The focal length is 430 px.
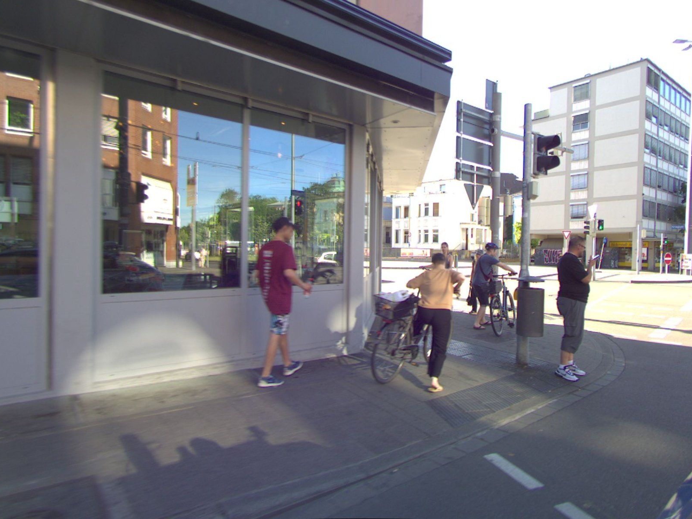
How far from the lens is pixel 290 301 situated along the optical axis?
180 inches

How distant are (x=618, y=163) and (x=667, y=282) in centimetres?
2665

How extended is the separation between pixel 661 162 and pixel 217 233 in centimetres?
4443

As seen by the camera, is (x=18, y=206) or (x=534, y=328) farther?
(x=18, y=206)

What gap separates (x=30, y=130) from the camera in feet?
27.0

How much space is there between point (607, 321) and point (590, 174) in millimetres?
40317

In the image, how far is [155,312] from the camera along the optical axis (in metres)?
4.51

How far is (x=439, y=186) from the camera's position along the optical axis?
62779mm

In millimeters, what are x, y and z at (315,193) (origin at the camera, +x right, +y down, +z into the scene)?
(-4672, -9952, 67385)

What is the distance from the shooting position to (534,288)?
17.4 ft

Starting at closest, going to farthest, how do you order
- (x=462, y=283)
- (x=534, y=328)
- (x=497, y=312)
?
1. (x=462, y=283)
2. (x=497, y=312)
3. (x=534, y=328)

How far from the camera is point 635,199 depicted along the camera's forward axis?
40207mm

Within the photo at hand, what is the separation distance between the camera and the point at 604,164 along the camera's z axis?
42.5 metres

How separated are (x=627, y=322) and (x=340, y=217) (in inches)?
298

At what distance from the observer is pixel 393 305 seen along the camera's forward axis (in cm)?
445

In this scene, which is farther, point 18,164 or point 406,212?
point 406,212

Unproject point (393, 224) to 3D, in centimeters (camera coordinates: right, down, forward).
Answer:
(757, -530, 6714)

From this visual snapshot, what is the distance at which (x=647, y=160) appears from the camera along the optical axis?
130 feet

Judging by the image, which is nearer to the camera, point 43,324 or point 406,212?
point 43,324

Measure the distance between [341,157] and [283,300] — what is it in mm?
2468

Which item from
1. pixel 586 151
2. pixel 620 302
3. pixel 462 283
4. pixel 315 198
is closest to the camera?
pixel 462 283

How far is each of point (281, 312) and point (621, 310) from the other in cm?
1035

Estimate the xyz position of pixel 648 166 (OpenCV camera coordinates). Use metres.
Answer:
(28.79, -8.49, 39.64)
